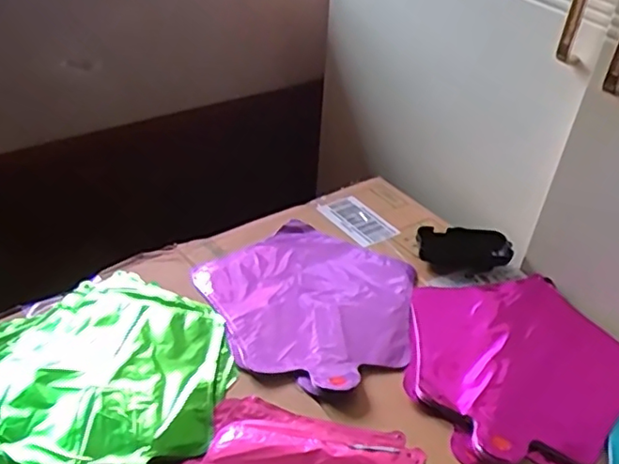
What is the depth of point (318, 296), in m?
0.644
